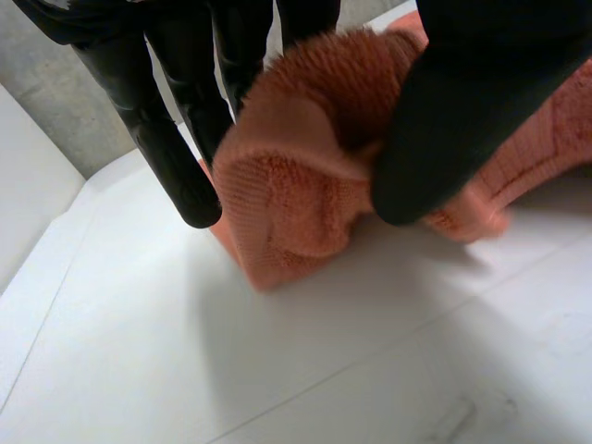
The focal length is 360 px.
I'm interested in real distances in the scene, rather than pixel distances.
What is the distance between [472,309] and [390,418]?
4.2 cm

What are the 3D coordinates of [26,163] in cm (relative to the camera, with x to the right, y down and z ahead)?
(-33.7, -7.7, 44.9)

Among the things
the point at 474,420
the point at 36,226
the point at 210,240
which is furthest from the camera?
the point at 36,226

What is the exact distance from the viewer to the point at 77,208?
0.423 metres

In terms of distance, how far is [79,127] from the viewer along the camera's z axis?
0.536 m

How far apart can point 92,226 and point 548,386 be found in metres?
0.360

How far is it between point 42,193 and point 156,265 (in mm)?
321

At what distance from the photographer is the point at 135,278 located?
8.86 inches

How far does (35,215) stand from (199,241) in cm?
30.2

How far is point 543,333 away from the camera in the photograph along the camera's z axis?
0.325 feet

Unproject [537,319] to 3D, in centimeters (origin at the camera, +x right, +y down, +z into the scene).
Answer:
(6.9, 2.7, 10.2)

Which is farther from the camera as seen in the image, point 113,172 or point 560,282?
point 113,172

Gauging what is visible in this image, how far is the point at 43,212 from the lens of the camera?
0.427 meters

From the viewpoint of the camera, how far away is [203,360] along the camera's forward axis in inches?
5.80

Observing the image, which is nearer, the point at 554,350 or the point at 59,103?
the point at 554,350

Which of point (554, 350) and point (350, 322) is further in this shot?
point (350, 322)

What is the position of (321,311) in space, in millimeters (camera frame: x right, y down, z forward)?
(9, 33, 140)

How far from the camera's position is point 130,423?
0.450ft

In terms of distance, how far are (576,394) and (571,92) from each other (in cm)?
8.8

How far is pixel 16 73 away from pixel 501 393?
2.074 ft

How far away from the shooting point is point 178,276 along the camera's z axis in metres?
0.206

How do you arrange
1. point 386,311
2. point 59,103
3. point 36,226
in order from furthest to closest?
point 59,103, point 36,226, point 386,311

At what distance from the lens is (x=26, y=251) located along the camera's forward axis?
0.372 m
